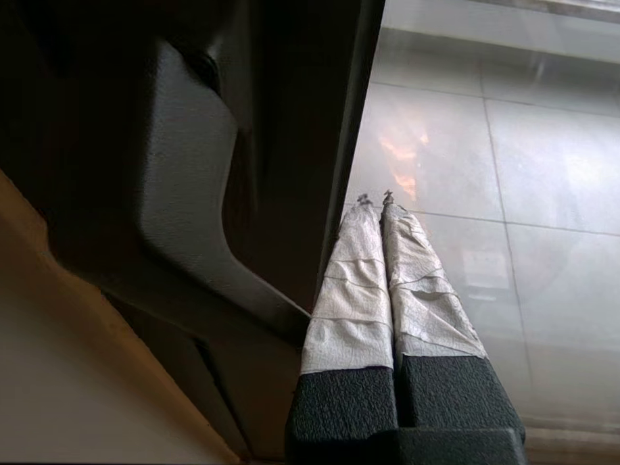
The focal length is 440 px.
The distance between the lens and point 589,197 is 164 cm.
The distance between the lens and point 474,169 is 167 cm.
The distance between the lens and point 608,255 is 152 cm.
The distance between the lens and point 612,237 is 156 cm.
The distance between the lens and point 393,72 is 189 cm.
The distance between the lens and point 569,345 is 135 cm.
